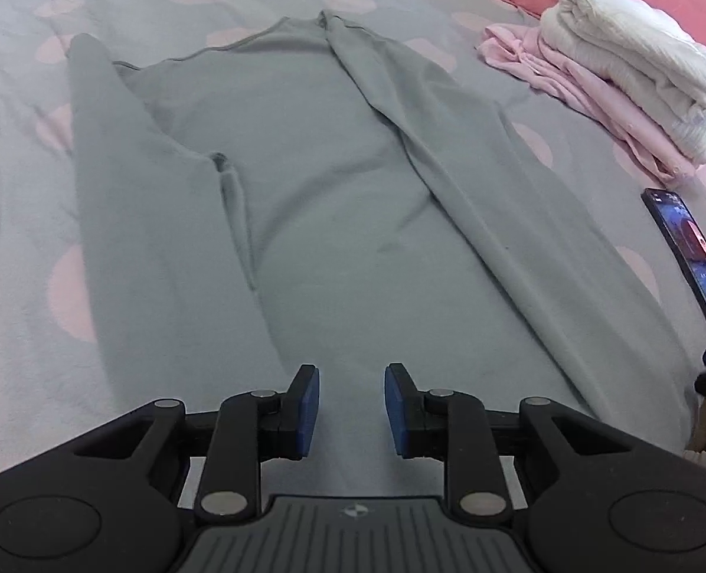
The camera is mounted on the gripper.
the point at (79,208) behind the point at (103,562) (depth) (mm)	184
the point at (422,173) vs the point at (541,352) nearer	point at (541,352)
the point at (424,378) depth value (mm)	217
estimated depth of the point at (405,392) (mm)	113
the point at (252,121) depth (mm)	295
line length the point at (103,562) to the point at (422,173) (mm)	284
